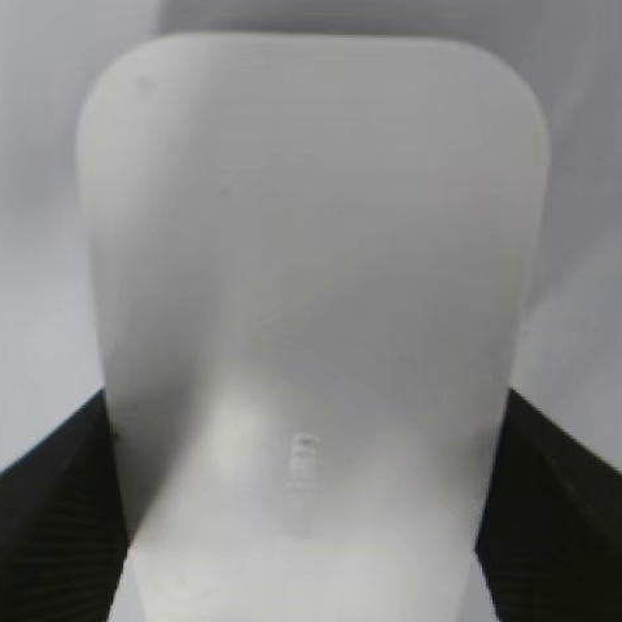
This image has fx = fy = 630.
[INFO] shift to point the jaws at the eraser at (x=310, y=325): Right by 0 centimetres; up by 3 centimetres
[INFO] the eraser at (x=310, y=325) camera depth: 9 centimetres
